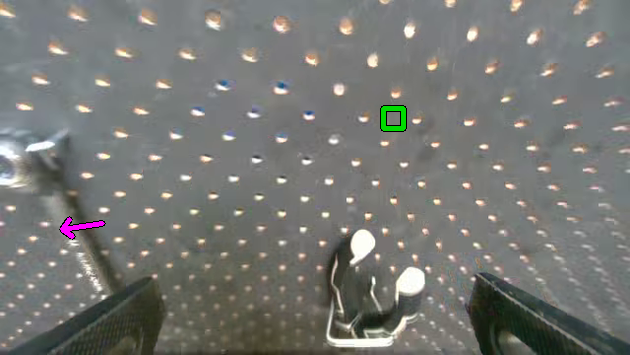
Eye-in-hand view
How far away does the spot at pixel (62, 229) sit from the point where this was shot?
about 7.6 inches
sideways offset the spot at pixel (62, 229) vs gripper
left 6.1 inches
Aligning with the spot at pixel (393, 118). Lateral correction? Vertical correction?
right 1.4 inches, up 1.3 inches
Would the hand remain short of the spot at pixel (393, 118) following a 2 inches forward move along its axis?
yep
